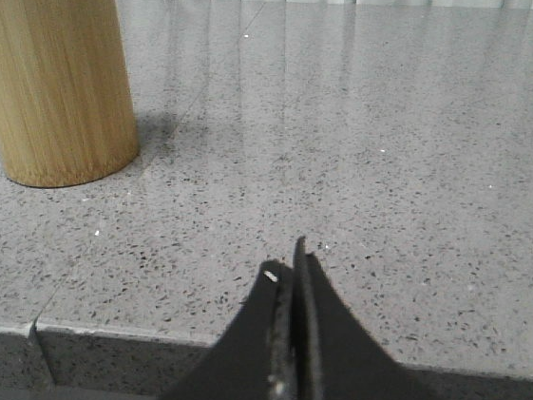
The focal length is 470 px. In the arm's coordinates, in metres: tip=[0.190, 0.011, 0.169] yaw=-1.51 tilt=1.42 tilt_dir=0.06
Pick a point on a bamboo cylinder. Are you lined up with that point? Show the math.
Bamboo cylinder: pixel (52, 64)
Where the gripper would land if it went straight down: below the image
Error right in the image ≈ -0.118 m
Error up in the image ≈ 0.147 m
Image right, in the arm's axes = (cos(yaw), sin(yaw)) = (cos(-1.51), sin(-1.51)) = (0.061, -0.998)
Image up, in the arm's axes = (-sin(yaw), cos(yaw)) = (0.998, 0.061)
Move = error right × image right + error up × image up = -0.118 × (0.061, -0.998) + 0.147 × (0.998, 0.061) = (0.140, 0.127) m
Target = tip + move = (0.190, 0.011) + (0.140, 0.127) = (0.330, 0.138) m
Length of the move = √(0.140² + 0.127²) = 0.189 m
Lined up (within 0.02 m)? 0.189 ≥ 0.02, so no
